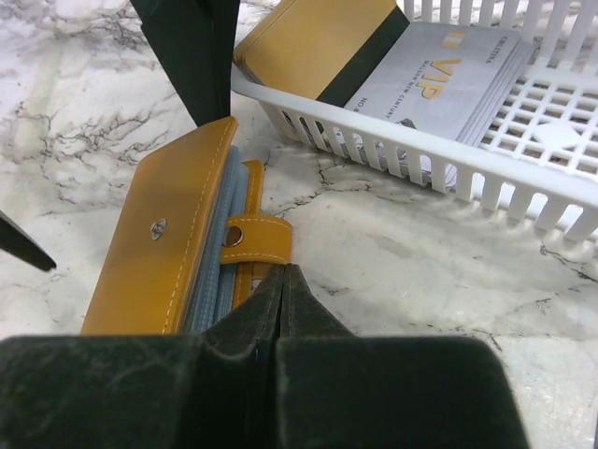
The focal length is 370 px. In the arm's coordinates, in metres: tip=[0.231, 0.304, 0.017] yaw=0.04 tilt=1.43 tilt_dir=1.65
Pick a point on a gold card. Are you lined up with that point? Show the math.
Gold card: pixel (308, 42)
Going straight down, the gripper lands at: (286, 275)
Gap right in the image ≈ 0.021 m
Gap up in the image ≈ 0.100 m
Image right, in the arm's axes = (cos(yaw), sin(yaw)) = (cos(0.04), sin(0.04)) = (0.999, 0.040)
Image up, in the arm's axes = (-sin(yaw), cos(yaw)) = (-0.040, 0.999)
Move = gap right × image right + gap up × image up = 0.021 × (0.999, 0.040) + 0.100 × (-0.040, 0.999) = (0.017, 0.101) m
New position = tip + move = (0.231, 0.304) + (0.017, 0.101) = (0.248, 0.405) m
Distance to move = √(0.017² + 0.101²) = 0.102 m
Lined up (within 0.02 m)? 0.102 ≥ 0.02, so no
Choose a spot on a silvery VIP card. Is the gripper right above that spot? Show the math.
Silvery VIP card: pixel (439, 65)
Going straight down, the gripper lands at: (286, 275)
Gap right in the image ≈ 0.078 m
Gap up in the image ≈ 0.090 m
Image right, in the arm's axes = (cos(yaw), sin(yaw)) = (cos(0.04), sin(0.04)) = (0.999, 0.040)
Image up, in the arm's axes = (-sin(yaw), cos(yaw)) = (-0.040, 0.999)
Move = gap right × image right + gap up × image up = 0.078 × (0.999, 0.040) + 0.090 × (-0.040, 0.999) = (0.074, 0.093) m
New position = tip + move = (0.231, 0.304) + (0.074, 0.093) = (0.305, 0.397) m
Distance to move = √(0.074² + 0.093²) = 0.119 m
Lined up (within 0.02 m)? 0.119 ≥ 0.02, so no
